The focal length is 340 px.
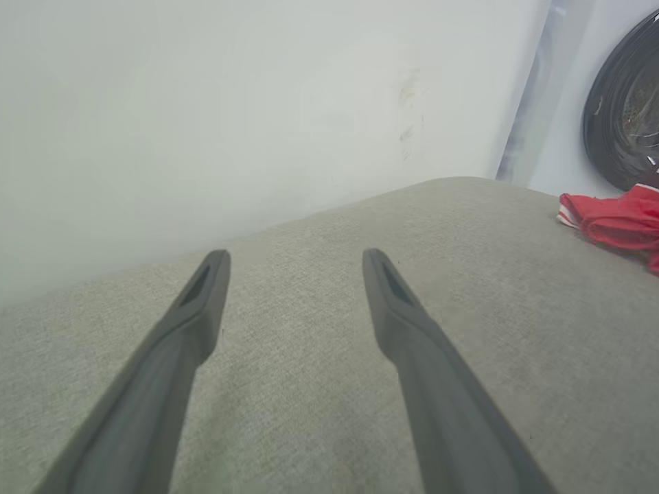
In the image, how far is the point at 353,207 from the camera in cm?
41.2

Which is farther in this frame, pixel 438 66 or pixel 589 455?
pixel 438 66

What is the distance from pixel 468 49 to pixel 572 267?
0.633 metres

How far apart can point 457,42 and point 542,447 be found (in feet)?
2.521

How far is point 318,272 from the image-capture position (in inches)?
10.23

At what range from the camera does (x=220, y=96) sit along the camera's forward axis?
42.8cm

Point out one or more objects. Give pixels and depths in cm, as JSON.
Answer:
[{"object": "garment", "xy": [653, 220], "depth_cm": 30.3}, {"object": "white wall", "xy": [145, 123], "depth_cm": 38.2}]

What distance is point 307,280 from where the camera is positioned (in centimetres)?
24.7

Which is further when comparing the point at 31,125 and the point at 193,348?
the point at 31,125

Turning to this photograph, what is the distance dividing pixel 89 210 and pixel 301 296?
316 mm

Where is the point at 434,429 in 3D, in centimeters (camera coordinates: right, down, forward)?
(1.9, 3.3, 6.3)

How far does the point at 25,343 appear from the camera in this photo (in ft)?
0.599

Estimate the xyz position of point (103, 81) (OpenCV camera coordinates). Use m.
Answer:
(-0.245, -0.179, 0.337)

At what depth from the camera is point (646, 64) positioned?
777 mm

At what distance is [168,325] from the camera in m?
0.073

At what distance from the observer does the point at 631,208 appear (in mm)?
326

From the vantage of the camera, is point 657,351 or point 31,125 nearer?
point 657,351

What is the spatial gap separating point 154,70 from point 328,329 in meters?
0.362
